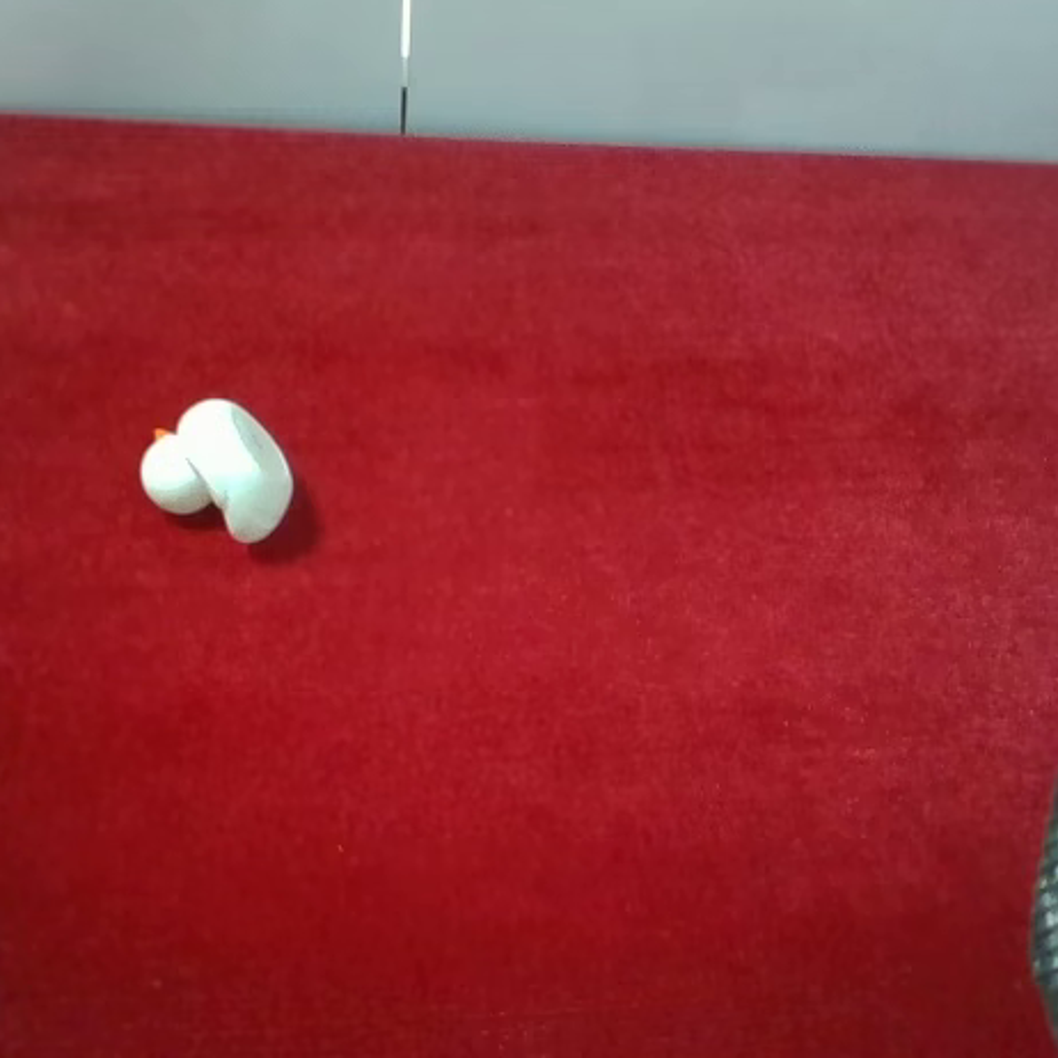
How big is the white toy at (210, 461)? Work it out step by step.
Actual size ~ 5.3 cm
Edge pixels: (156, 435), (287, 500)
Size in pixels = sqrt((287 - 156)**2 + (500 - 435)**2) = 146 px
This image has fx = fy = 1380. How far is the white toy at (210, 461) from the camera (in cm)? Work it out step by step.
Depth = focal length * actual size / size in pixels = 1380 * 5.3 / 146 = 50.1 cm
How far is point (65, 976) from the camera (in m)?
0.38
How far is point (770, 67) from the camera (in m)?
0.67
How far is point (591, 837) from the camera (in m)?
0.42
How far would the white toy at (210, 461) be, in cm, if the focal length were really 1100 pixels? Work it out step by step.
Depth = focal length * actual size / size in pixels = 1100 * 5.3 / 146 = 39.9 cm
